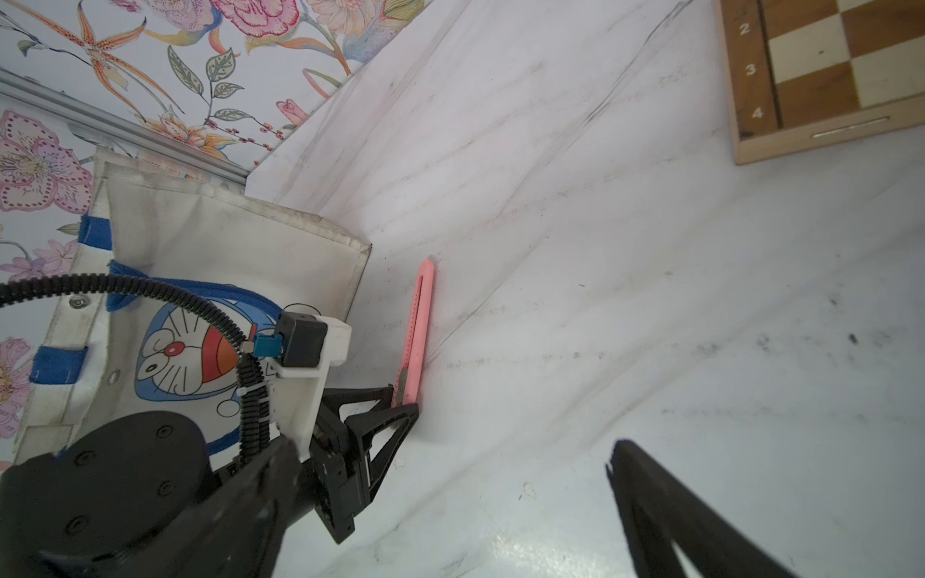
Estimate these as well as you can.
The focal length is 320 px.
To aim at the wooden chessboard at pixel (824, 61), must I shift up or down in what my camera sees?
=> Up
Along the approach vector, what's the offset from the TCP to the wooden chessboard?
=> 128mm
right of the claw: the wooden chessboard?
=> Yes
